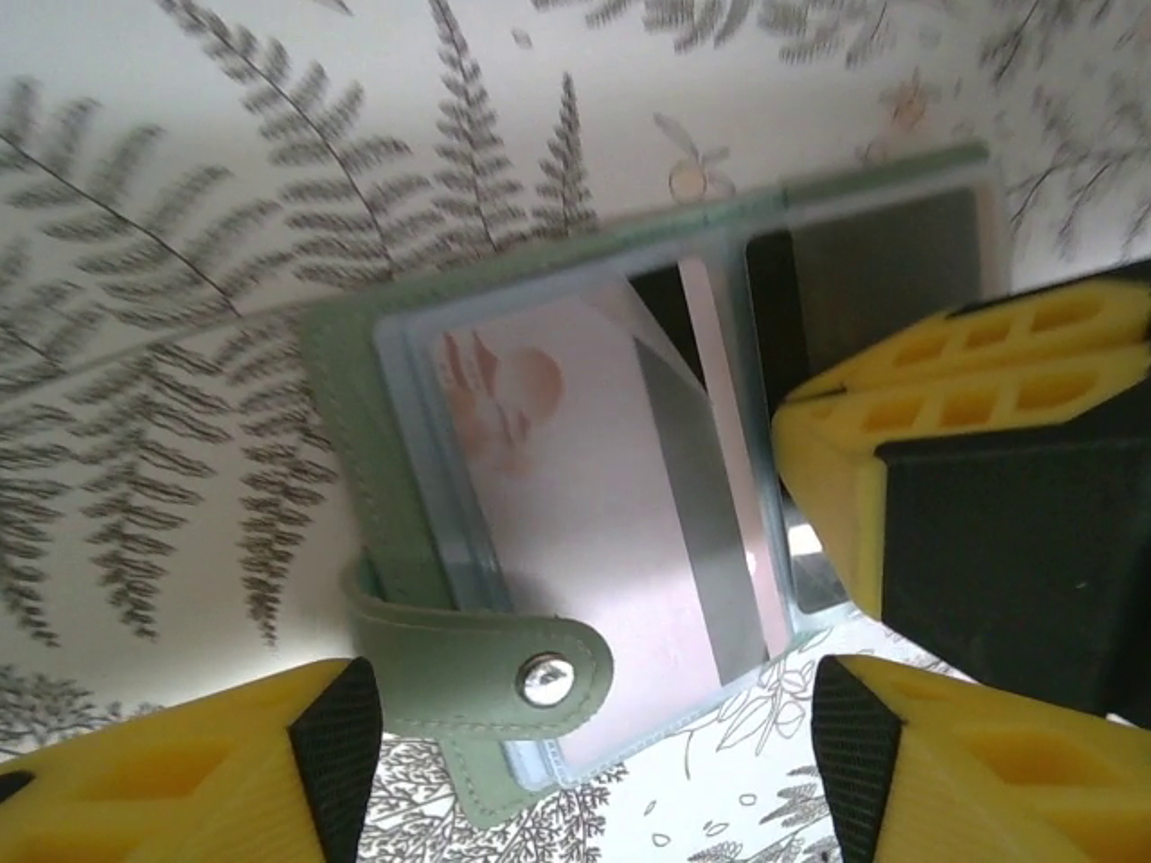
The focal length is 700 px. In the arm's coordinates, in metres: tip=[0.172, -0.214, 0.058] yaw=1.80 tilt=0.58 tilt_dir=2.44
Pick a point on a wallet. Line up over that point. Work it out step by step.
Wallet: pixel (824, 265)
Where the gripper would land: (532, 632)
Gap right in the image: about 0.070 m
Gap up in the image: about 0.062 m
Image right, in the arm's axes = (cos(yaw), sin(yaw)) = (cos(1.80), sin(1.80)) = (-0.227, 0.974)
Image up, in the arm's axes = (-sin(yaw), cos(yaw)) = (-0.974, -0.227)
Move = gap right * image right + gap up * image up = 0.070 * (-0.227, 0.974) + 0.062 * (-0.974, -0.227) = (-0.076, 0.054) m
Goal = tip + move = (0.172, -0.214) + (-0.076, 0.054) = (0.096, -0.160) m
Length of the move = sqrt((-0.076)^2 + 0.054^2) = 0.093 m
Already lined up (within 0.02 m)? 0.093 >= 0.02, so no
